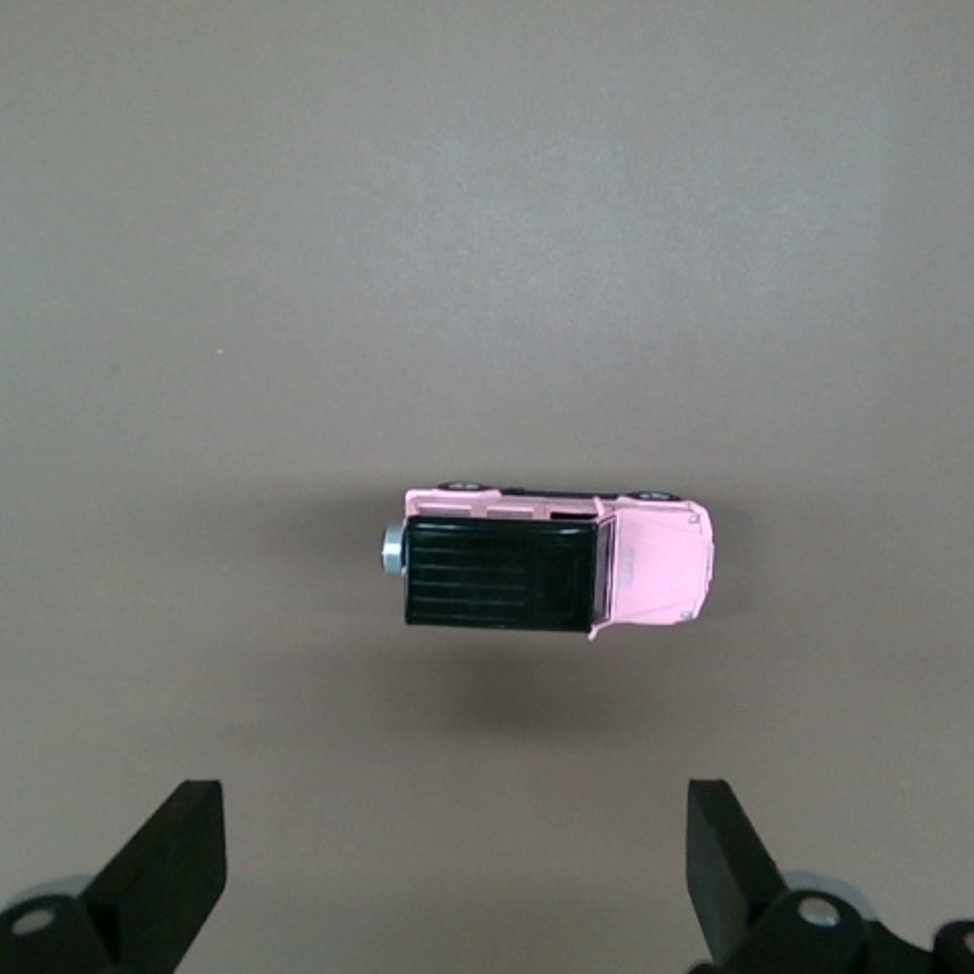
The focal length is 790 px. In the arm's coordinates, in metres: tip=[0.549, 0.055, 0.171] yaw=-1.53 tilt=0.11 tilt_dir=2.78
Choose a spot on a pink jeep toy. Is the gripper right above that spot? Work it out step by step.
Pink jeep toy: at (485, 557)
Spot straight below the gripper: (495, 593)
Error right in the image ~ -0.003 m
Error up in the image ~ 0.014 m
Image right, in the arm's axes = (cos(yaw), sin(yaw)) = (cos(-1.53), sin(-1.53)) = (0.041, -0.999)
Image up, in the arm's axes = (-sin(yaw), cos(yaw)) = (0.999, 0.041)
Move = error right * image right + error up * image up = -0.003 * (0.041, -0.999) + 0.014 * (0.999, 0.041) = (0.014, 0.004) m
Target = tip + move = (0.549, 0.055) + (0.014, 0.004) = (0.563, 0.059) m
Distance to move = sqrt(0.014**2 + 0.004**2) = 0.015 m
Lined up (within 0.02 m)? 0.015 < 0.02, so yes
